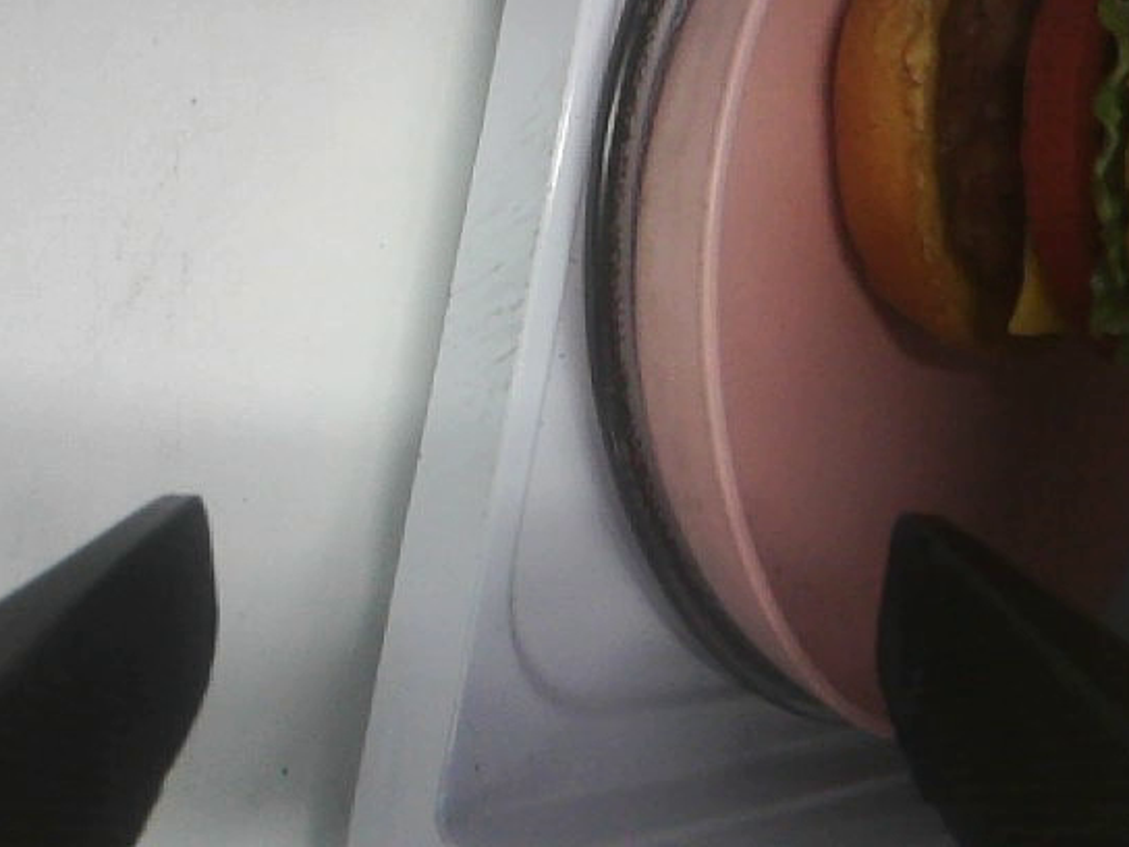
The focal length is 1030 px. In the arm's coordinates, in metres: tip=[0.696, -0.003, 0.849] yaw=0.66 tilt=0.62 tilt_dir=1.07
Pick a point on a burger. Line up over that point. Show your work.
Burger: pixel (1030, 46)
Spot straight below the gripper: (267, 409)
Error right in the image ≈ 0.110 m
Error up in the image ≈ 0.069 m
Image right, in the arm's axes = (cos(yaw), sin(yaw)) = (cos(0.66), sin(0.66)) = (0.790, 0.613)
Image up, in the arm's axes = (-sin(yaw), cos(yaw)) = (-0.613, 0.790)
Move = error right * image right + error up * image up = 0.110 * (0.790, 0.613) + 0.069 * (-0.613, 0.790) = (0.045, 0.122) m
New position = tip + move = (0.696, -0.003) + (0.045, 0.122) = (0.741, 0.119) m
Distance to move = sqrt(0.045^2 + 0.122^2) = 0.130 m
Already lined up (within 0.02 m)? 0.130 >= 0.02, so no
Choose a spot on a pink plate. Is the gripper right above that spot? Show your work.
Pink plate: pixel (804, 422)
Spot straight below the gripper: (267, 409)
Error right in the image ≈ 0.101 m
Error up in the image ≈ -0.006 m
Image right, in the arm's axes = (cos(yaw), sin(yaw)) = (cos(0.66), sin(0.66)) = (0.790, 0.613)
Image up, in the arm's axes = (-sin(yaw), cos(yaw)) = (-0.613, 0.790)
Move = error right * image right + error up * image up = 0.101 * (0.790, 0.613) + (-0.006) * (-0.613, 0.790) = (0.083, 0.057) m
New position = tip + move = (0.696, -0.003) + (0.083, 0.057) = (0.779, 0.054) m
Distance to move = sqrt(0.083^2 + 0.057^2) = 0.101 m
Lined up (within 0.02 m)? 0.101 >= 0.02, so no
